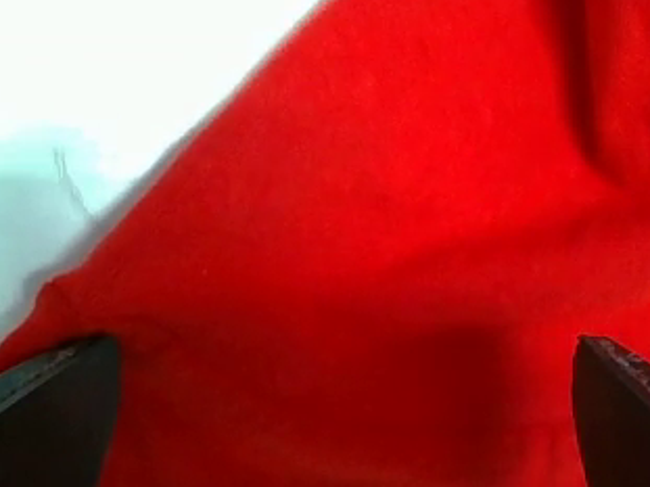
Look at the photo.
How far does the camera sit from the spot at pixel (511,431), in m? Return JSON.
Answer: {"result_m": 0.169}
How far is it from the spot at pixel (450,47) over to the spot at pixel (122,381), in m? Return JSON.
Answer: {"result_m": 0.092}
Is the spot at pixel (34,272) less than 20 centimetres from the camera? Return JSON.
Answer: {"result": true}
